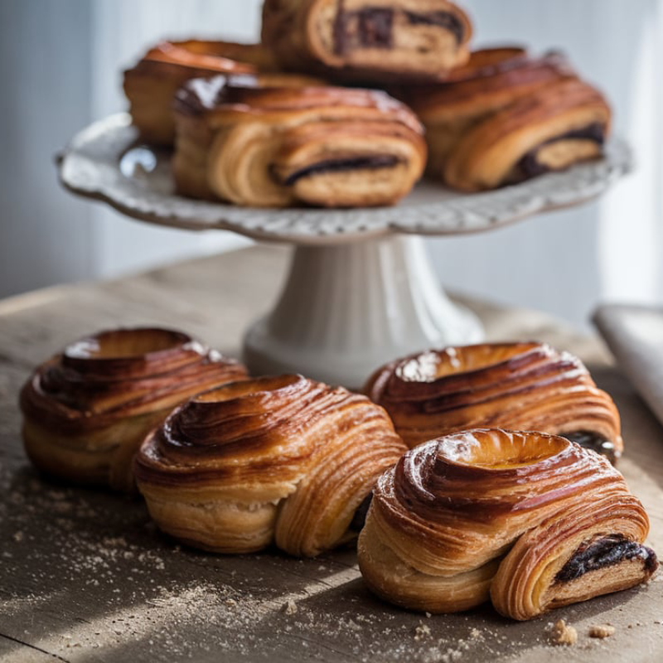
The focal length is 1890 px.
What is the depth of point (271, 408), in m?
0.67
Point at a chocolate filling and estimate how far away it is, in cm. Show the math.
Position in the image: (383, 26)
Edges: (334, 31), (458, 20)
Size in the image = √((458 - 334)² + (31 - 20)²) = 124 px
Actual size ≈ 5.2 cm
Distance = focal length · actual size / size in the image = 1890 · 5.2 / 124 = 79.3 cm
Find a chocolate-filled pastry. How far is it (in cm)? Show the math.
Position in the image: (501, 527)
Edges: (361, 533), (647, 524)
Size in the image = √((647 - 361)² + (533 - 524)²) = 286 px
Actual size ≈ 9.7 cm
Distance = focal length · actual size / size in the image = 1890 · 9.7 / 286 = 64.1 cm
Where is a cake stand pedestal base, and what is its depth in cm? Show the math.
Position in the image: (357, 312)
Edges: (245, 338), (442, 292)
Size in the image = √((442 - 245)² + (338 - 292)²) = 202 px
Actual size ≈ 8.9 cm
Distance = focal length · actual size / size in the image = 1890 · 8.9 / 202 = 83.3 cm
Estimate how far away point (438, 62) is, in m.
0.81
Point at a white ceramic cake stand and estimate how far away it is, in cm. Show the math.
Position in the image: (333, 253)
Edges: (59, 177), (600, 193)
Size in the image = √((600 - 59)² + (193 - 177)²) = 541 px
Actual size ≈ 23.7 cm
Distance = focal length · actual size / size in the image = 1890 · 23.7 / 541 = 82.8 cm
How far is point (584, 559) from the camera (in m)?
0.64
